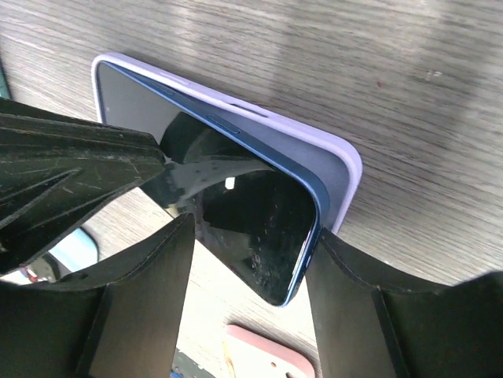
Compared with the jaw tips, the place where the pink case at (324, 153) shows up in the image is higher.
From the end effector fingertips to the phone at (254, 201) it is 3 cm.
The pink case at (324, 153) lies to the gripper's right.
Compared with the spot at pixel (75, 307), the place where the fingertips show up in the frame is higher.
